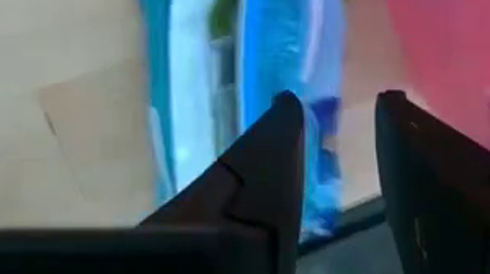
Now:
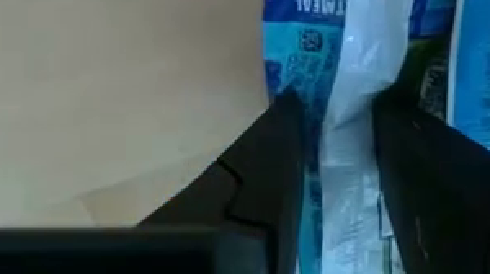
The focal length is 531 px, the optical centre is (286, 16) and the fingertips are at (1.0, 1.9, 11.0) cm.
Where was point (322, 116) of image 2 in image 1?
[168, 17]
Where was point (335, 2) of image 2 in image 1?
out of view
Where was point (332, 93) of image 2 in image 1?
[173, 2]
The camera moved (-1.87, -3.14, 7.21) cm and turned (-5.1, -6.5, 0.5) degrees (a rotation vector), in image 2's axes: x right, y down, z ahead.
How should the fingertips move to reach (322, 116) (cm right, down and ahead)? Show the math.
Match in image 1: (168, 17)
Lens distortion: small
With the camera's turn undone = (168, 17) rotated by (5.1, 6.5, -0.5) degrees = (229, -29)
Shift in y = -29 - 116 = -145 px
Pixels from centre = -29 - 16 = -45 px
Depth = (focal length * move down - pixels from centre * move ahead) / shift = (531 * (-3.14) - (-45) * 7.21) / (-145) = (-1667.34 - (-324.45)) / (-145) = -1342.89 / (-145) = 9.3 cm
Right of the camera = (x - centre x) * depth / focal length = (322 - 286) * 9.3 / 531 = 0.6 cm
Down from the camera = (y - centre y) * depth / focal length = (116 - 16) * 9.3 / 531 = 1.8 cm
Offset = (right, down, depth) - fingertips = (0.6, 1.8, 9.3) - (1.0, 1.9, 11.0) = (-0.4, -0.1, -1.7) cm
If I closed now, would that point be between the fingertips? yes
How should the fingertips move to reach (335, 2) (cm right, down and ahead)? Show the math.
Match in image 1: out of view, so can't triangulate
Estimated depth ≈ 9.3 cm
Right of the camera = (x - centre x) * depth / focal length = (335 - 286) * 9.3 / 531 = 0.9 cm
Down from the camera = (y - centre y) * depth / focal length = (2 - 16) * 9.3 / 531 = -0.2 cm
Offset = (right, down, depth) - fingertips = (0.9, -0.2, 9.3) - (1.0, 1.9, 11.0) = (-0.1, -2.1, -1.7) cm
If I closed now, would that point be between the fingertips? no
